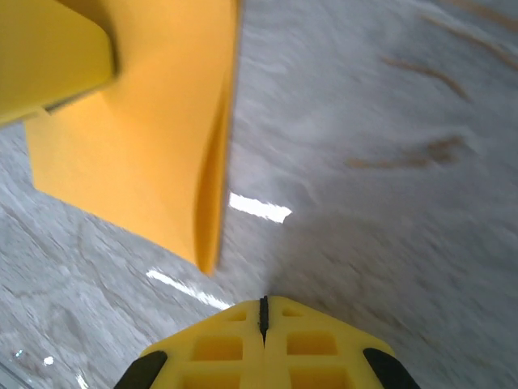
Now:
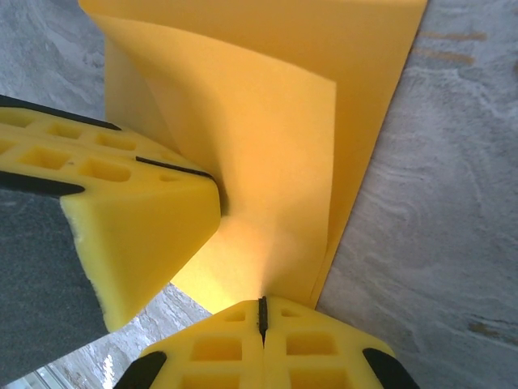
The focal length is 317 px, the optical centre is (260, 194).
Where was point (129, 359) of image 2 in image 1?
[77, 317]
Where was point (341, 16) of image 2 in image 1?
out of view
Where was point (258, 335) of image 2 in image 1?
on the gripper
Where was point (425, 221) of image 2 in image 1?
[299, 72]
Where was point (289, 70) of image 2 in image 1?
out of view
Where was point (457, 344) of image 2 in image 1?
[341, 185]
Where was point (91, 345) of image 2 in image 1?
[35, 315]
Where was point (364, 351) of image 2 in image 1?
on the gripper
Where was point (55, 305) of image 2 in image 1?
out of view
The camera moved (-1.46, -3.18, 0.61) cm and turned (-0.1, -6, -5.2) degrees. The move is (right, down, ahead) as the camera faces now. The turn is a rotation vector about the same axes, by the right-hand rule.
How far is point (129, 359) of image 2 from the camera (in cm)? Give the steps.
Match in image 1: (77, 317)
Lens distortion: small
With the camera's turn undone = (77, 317) rotated by (0.1, 6, 5.2) degrees = (109, 295)
Disparity in y = 295 - 359 = -64 px
Pixels from centre = 295 - 194 = 101 px
Depth = (focal length * move down - pixels from centre * move ahead) / disparity = (317 * (-3.18) - 101 * 0.61) / (-64) = (-1008.06 - 61.61) / (-64) = -1069.67 / (-64) = 16.7 cm
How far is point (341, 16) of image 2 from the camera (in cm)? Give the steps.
Match in image 1: out of view, so can't triangulate
Estimated depth: about 6.2 cm
